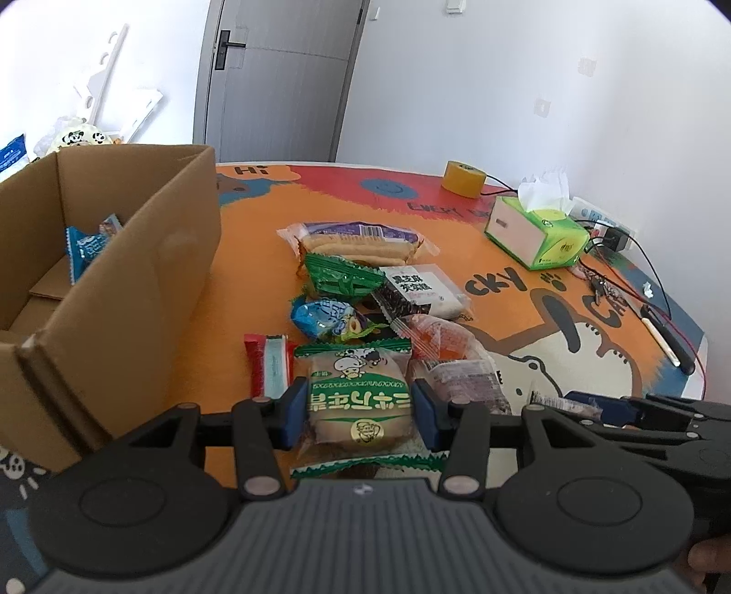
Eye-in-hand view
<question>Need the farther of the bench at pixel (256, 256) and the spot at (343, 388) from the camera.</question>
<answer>The bench at pixel (256, 256).</answer>
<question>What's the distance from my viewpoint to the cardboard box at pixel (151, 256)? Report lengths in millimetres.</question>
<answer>124 millimetres.</answer>
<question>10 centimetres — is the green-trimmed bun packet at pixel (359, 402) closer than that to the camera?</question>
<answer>No.</answer>
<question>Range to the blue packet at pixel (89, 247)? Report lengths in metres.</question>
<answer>0.190 metres.</answer>
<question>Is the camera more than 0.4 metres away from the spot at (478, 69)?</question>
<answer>Yes.</answer>
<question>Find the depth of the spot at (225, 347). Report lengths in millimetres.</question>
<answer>201 millimetres.</answer>
